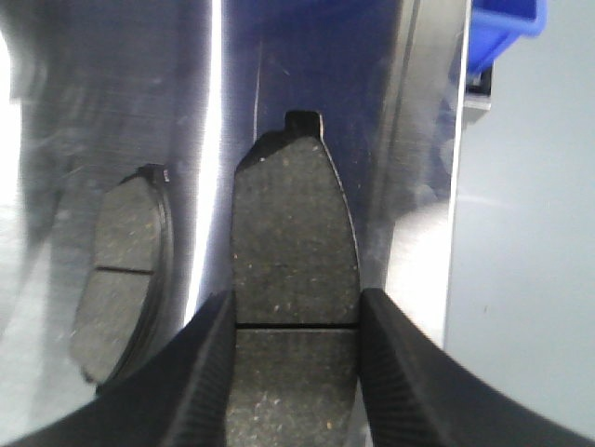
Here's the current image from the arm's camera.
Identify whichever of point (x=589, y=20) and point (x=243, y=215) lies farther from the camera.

point (x=589, y=20)

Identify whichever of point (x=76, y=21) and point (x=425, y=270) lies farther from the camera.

point (x=76, y=21)

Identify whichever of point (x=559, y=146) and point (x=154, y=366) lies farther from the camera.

point (x=559, y=146)

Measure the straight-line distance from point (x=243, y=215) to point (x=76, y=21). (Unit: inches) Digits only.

9.0

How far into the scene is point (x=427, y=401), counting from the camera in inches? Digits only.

2.7

